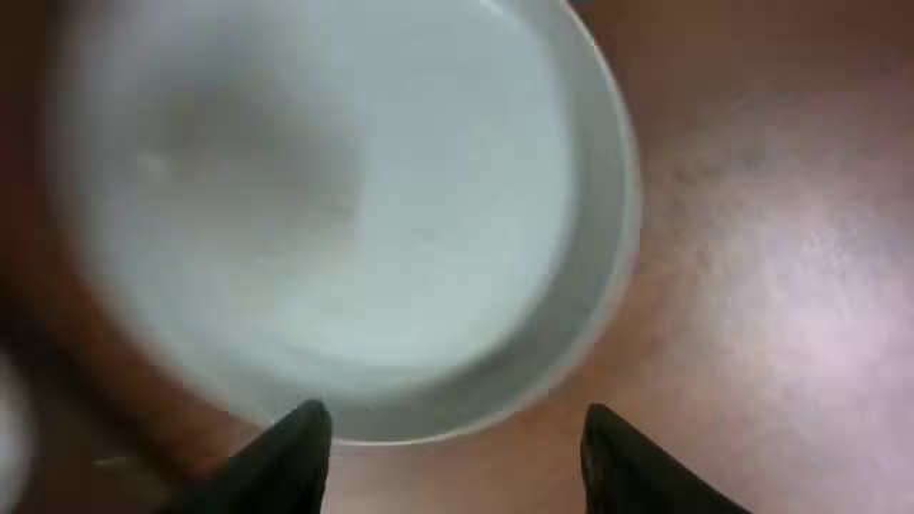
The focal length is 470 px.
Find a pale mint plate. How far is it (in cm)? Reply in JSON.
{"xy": [357, 214], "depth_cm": 17.8}
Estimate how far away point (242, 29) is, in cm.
15.5
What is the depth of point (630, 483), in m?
0.070
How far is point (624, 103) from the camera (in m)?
0.160
